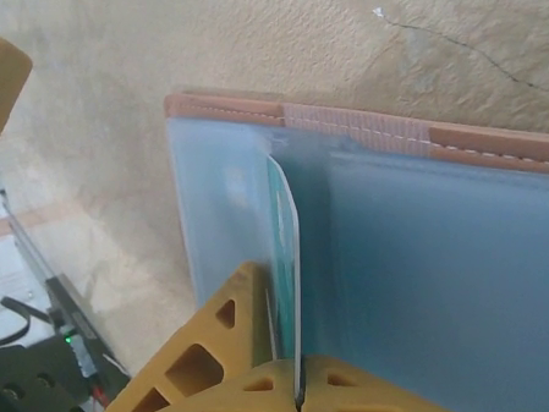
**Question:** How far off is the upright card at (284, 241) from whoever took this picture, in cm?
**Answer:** 11.7 centimetres

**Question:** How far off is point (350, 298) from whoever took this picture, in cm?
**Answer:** 10.9 centimetres

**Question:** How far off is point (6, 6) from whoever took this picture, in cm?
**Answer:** 29.7 centimetres

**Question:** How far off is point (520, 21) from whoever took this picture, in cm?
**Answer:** 6.5 centimetres

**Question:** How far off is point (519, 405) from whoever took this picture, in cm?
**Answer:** 8.2 centimetres

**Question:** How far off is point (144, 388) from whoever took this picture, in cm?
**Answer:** 10.4 centimetres

